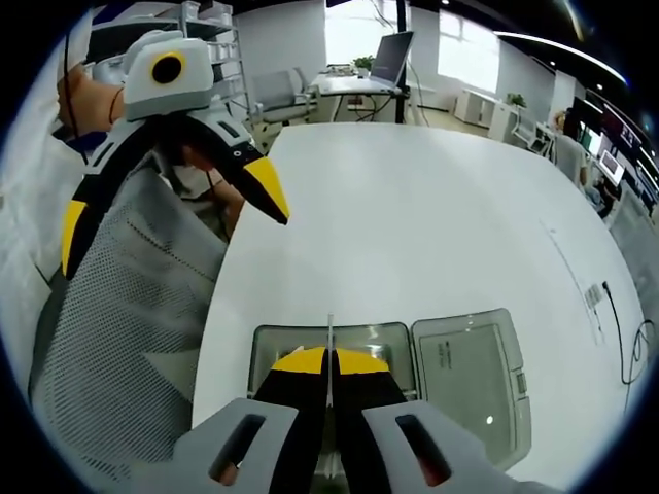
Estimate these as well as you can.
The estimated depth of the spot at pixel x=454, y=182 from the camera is 36 cm.
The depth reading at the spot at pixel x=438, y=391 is 13 cm.
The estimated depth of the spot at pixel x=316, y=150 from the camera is 46 cm.
